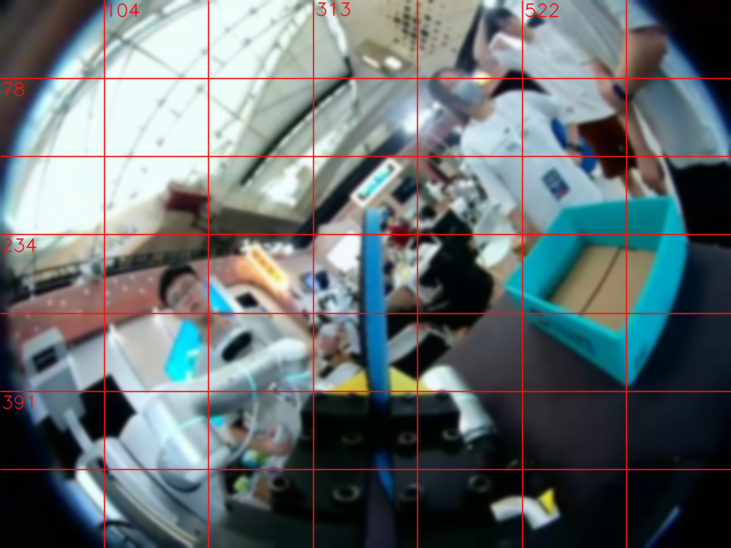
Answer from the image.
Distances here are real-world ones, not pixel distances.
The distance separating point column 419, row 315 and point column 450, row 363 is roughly 0.87 m.
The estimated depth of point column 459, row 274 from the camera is 1.65 m.
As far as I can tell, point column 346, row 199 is 7.35 m from the camera.
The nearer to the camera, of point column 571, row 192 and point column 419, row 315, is point column 571, row 192.
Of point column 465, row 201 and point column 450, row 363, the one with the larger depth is point column 465, row 201.
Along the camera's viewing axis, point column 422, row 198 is 6.84 m out.
